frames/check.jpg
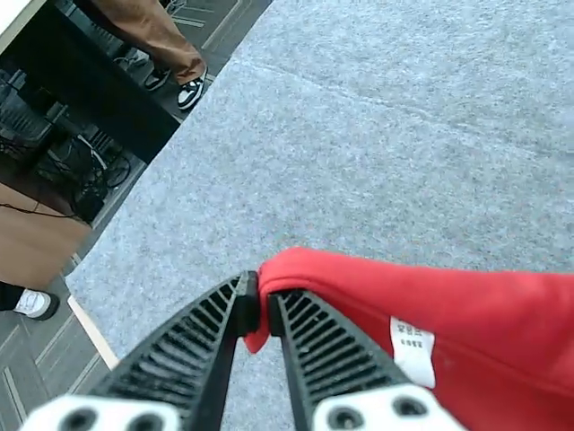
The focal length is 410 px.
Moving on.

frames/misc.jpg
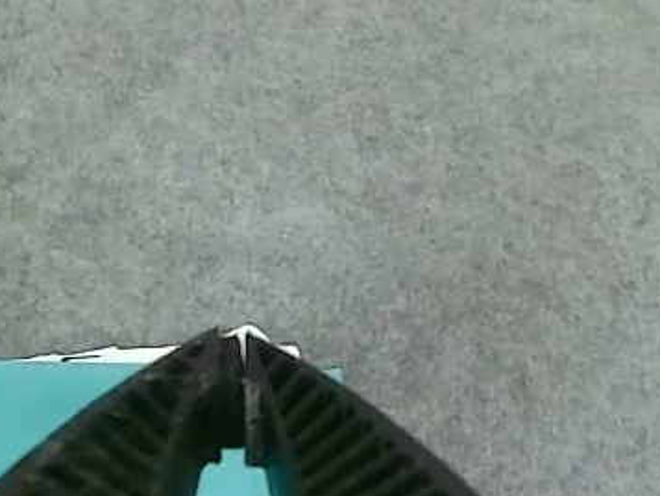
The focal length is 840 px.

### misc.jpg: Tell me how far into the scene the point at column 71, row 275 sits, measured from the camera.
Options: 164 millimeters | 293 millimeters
293 millimeters

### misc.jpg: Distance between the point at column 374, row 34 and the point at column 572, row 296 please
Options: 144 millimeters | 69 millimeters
144 millimeters

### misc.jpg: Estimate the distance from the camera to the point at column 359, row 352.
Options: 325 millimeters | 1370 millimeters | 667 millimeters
325 millimeters

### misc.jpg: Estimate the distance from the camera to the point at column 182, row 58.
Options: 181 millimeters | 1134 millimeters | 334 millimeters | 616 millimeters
334 millimeters

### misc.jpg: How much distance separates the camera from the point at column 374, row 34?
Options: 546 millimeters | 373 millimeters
373 millimeters

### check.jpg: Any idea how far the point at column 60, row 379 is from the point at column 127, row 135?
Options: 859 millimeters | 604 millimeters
859 millimeters

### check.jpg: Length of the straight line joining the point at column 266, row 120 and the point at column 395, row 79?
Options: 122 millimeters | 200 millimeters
122 millimeters

